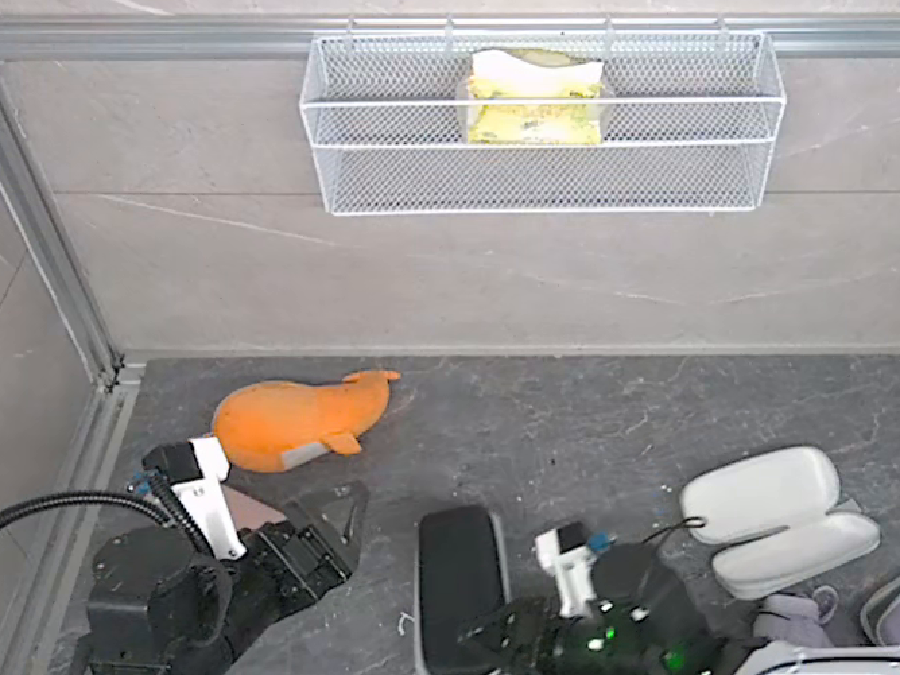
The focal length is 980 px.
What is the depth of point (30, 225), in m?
1.077
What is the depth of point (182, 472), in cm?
66.8
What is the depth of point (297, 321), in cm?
122.4
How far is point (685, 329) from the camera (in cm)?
124.8
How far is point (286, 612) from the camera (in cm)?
68.9
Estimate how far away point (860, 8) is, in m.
0.928
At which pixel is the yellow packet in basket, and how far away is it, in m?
(516, 94), 0.888 m
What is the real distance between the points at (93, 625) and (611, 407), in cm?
73.2
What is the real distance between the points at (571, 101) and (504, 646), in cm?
48.6
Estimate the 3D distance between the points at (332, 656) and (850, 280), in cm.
74.3
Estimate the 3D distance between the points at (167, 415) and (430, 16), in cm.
56.4
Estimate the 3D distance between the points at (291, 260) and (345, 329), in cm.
12.0
